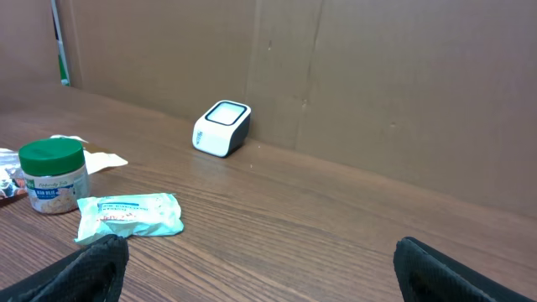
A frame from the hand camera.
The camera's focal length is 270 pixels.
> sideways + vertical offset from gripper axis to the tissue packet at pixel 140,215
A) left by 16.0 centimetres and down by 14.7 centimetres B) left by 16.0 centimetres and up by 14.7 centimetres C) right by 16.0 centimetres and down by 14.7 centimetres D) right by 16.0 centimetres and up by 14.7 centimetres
A) left by 16.0 centimetres and down by 14.7 centimetres
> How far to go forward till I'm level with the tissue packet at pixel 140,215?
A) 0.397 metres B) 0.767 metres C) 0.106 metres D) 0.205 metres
D) 0.205 metres
